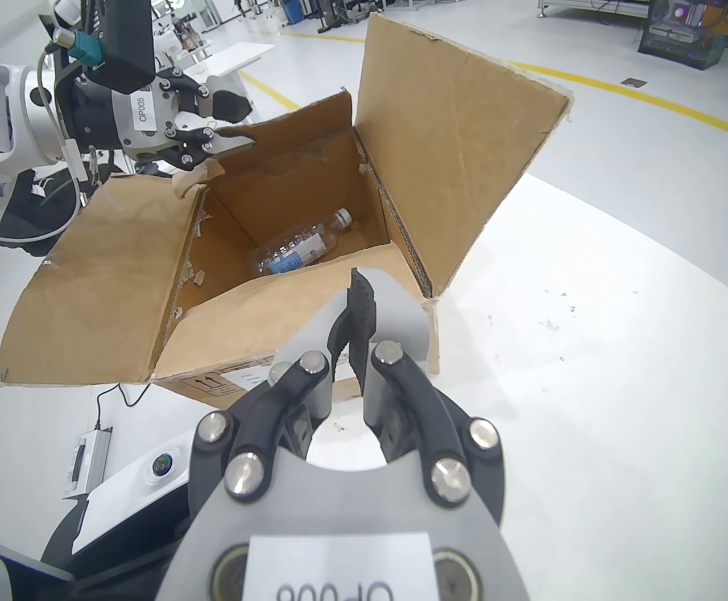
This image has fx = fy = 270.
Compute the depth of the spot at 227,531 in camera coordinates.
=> That's 5.0 centimeters.
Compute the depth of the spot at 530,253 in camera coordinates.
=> That's 35.6 centimeters.
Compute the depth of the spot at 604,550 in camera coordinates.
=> That's 18.9 centimeters.
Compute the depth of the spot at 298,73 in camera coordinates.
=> That's 320.1 centimeters.
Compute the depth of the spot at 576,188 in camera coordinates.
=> That's 114.1 centimeters.
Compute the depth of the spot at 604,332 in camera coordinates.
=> That's 27.7 centimeters.
